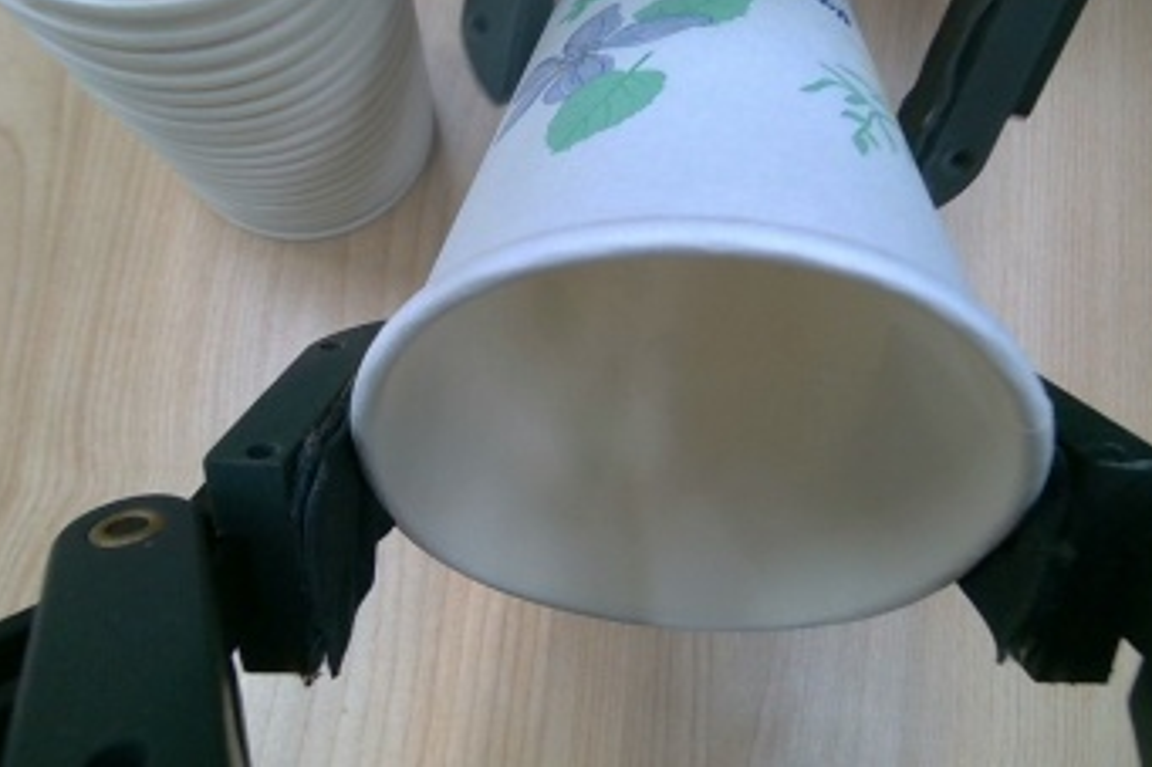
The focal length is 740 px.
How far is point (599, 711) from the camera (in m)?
0.189
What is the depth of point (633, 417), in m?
0.117
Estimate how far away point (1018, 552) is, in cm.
7.7
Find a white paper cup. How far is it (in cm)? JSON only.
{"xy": [704, 407], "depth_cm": 11.8}
